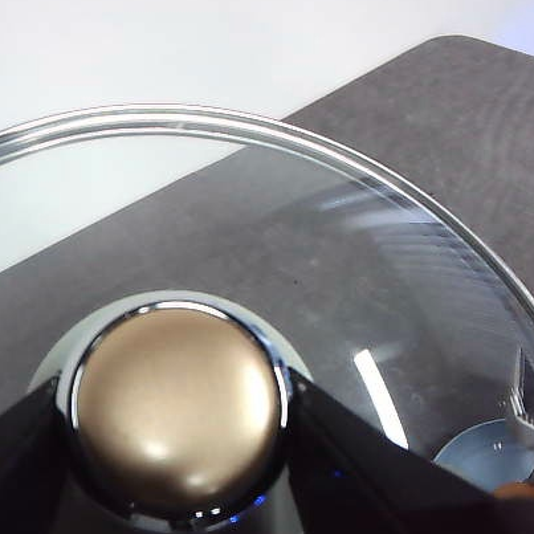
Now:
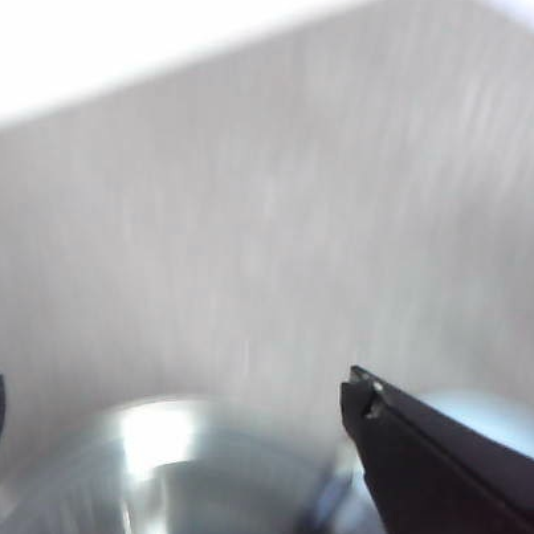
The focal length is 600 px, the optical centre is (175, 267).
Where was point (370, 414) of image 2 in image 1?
on the gripper
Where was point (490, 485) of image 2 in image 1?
on the gripper
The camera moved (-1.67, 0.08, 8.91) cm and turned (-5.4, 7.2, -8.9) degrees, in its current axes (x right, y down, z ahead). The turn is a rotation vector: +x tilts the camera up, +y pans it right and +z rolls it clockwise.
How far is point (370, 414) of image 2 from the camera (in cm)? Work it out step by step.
In image 1: it moves with the camera, so can't triangulate
Depth by eye: about 11.7 cm
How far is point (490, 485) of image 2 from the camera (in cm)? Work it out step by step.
In image 1: it moves with the camera, so can't triangulate
Depth by eye: about 8.2 cm
